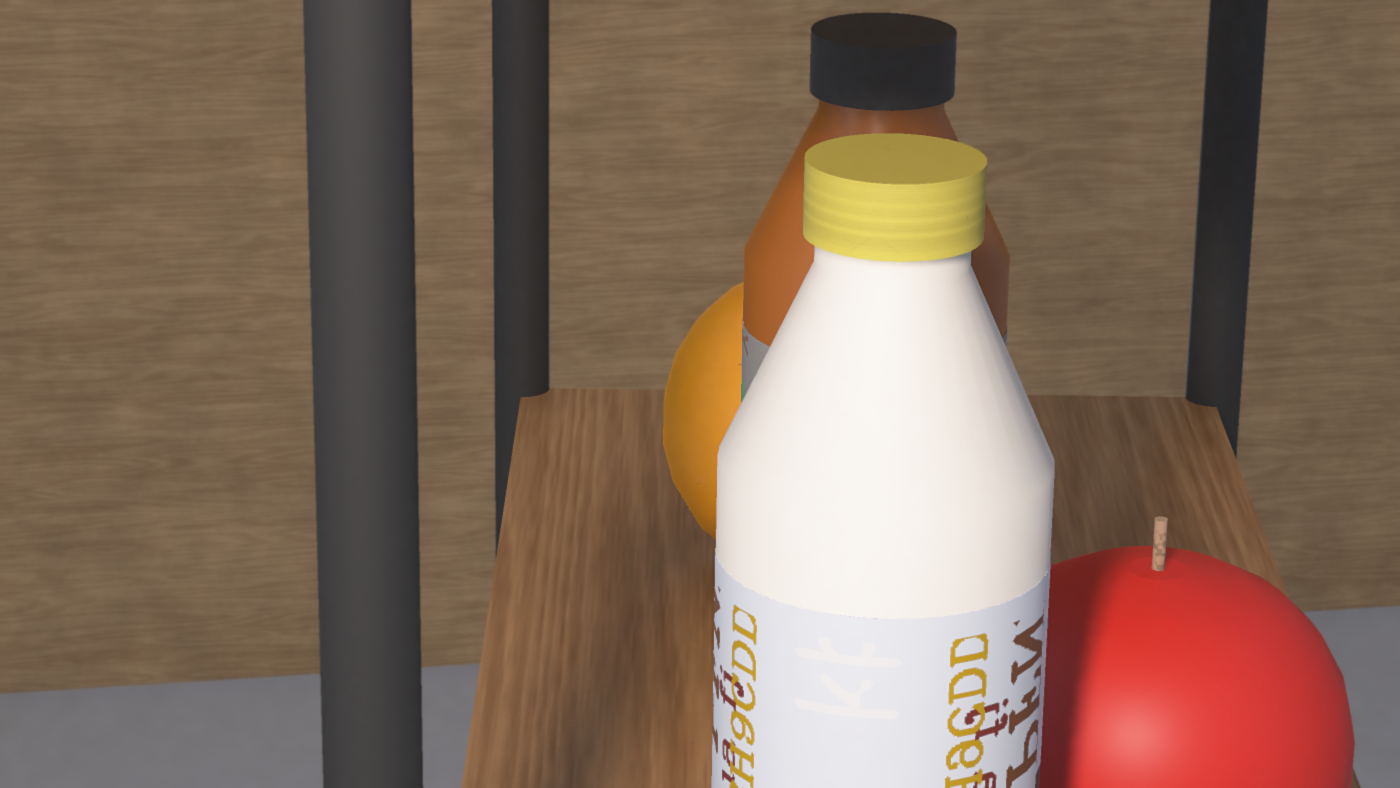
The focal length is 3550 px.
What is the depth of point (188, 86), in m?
3.32
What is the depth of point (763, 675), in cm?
59.4
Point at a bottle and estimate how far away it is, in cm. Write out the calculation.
Position in the image: (884, 503)
Opposite edges: (717, 458), (1054, 465)
Apparent size = √((1054 − 717)² + (465 − 458)²) = 337 px
Real size ≈ 5.6 cm
Distance = focal length × real size ÷ apparent size = 3550 × 5.6 ÷ 337 = 59.0 cm
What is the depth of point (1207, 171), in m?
0.96
